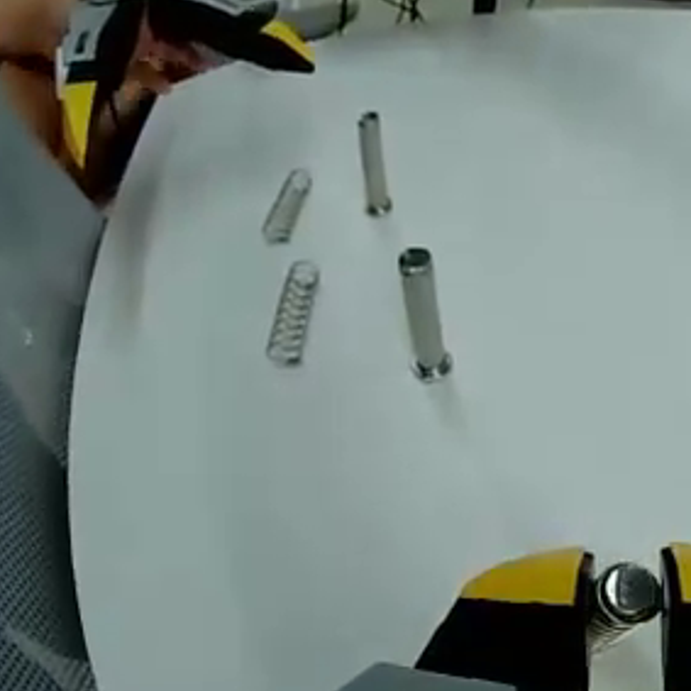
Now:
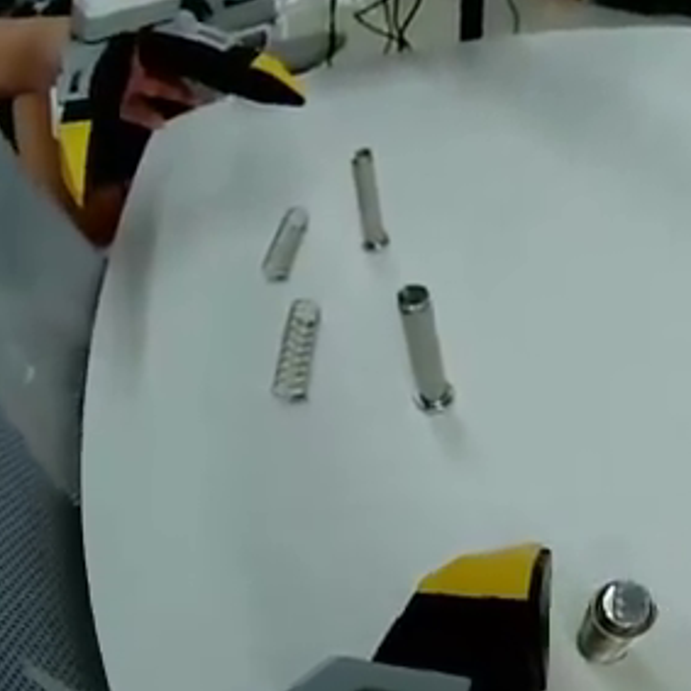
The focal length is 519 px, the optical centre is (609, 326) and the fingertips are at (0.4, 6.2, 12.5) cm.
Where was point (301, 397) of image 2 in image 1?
[296, 361]
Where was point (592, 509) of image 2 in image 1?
[590, 489]
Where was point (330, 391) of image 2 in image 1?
[326, 356]
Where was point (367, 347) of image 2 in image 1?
[365, 312]
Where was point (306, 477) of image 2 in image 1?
[298, 444]
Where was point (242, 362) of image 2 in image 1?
[239, 323]
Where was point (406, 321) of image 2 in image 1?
[406, 284]
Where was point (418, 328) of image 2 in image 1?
[418, 292]
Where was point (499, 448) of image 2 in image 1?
[496, 421]
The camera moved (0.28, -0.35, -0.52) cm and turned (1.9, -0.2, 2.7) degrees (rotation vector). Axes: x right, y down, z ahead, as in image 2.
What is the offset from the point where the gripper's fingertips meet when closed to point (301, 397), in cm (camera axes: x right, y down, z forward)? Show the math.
Match in image 1: (296, 361)
Lens distortion: too large to triangulate
Estimated depth ≈ 19.6 cm
Right of the camera ≈ -13.4 cm
Down from the camera ≈ 3.1 cm
From the fingertips = (right, down, depth) - fingertips = (-13.4, 3.1, 19.6) - (0.4, 6.2, 12.5) = (-13.8, -3.1, 7.1) cm
Between the fingers? no
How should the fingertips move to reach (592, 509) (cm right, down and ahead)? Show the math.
Match in image 1: (590, 489)
Lens distortion: small
Corrected for the turn = (590, 489) rotated by (-1.9, 0.2, -2.7) degrees = (600, 509)
Disparity in x = 600 - 592 = 8 px, too small to triangulate
Estimated depth ≈ 18.2 cm
Right of the camera ≈ -0.6 cm
Down from the camera ≈ 6.7 cm
From the fingertips = (right, down, depth) - fingertips = (-0.6, 6.7, 18.2) - (0.4, 6.2, 12.5) = (-1.0, 0.5, 5.7) cm
Between the fingers? no
